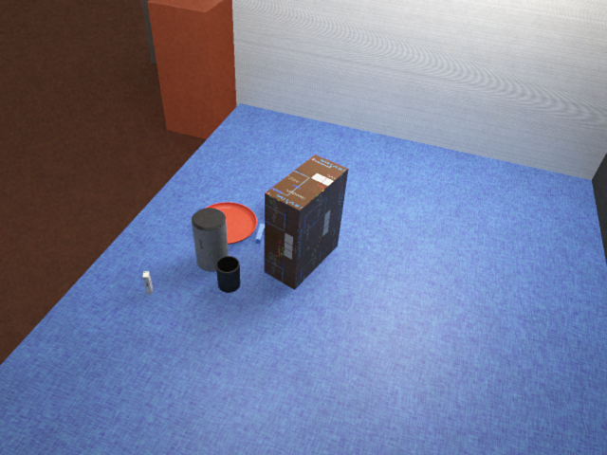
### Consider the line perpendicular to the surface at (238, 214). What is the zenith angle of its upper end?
2 degrees

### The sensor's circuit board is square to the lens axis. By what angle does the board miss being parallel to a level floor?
48 degrees

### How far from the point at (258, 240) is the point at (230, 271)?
5.9 inches

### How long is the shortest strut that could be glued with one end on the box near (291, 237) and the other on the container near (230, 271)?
2.1 inches

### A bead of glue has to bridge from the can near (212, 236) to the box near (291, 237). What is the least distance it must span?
3.1 inches

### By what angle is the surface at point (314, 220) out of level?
90 degrees

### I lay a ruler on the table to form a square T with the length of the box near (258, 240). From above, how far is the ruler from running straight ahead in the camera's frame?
82 degrees

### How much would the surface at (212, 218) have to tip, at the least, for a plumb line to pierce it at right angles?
0 degrees

